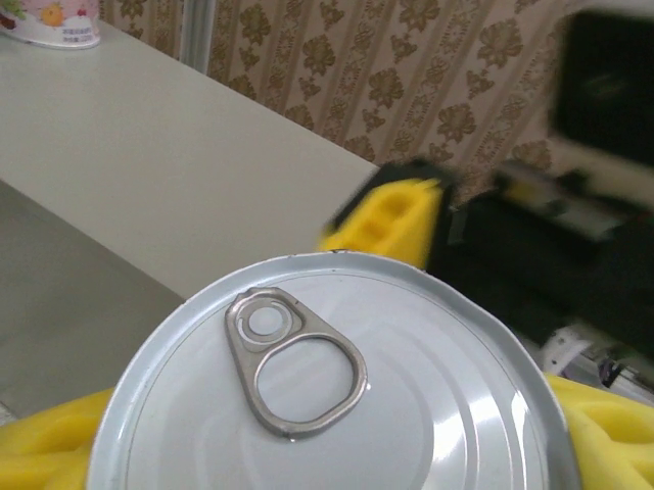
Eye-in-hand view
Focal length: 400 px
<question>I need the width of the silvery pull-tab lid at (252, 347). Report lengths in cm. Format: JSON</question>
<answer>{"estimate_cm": 2.9}</answer>
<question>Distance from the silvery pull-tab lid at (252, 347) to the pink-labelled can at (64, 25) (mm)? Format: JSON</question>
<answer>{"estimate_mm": 349}</answer>
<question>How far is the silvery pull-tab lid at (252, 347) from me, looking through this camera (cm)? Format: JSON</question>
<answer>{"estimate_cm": 7.3}</answer>
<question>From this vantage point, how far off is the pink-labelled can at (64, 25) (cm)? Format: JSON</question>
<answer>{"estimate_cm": 30.0}</answer>
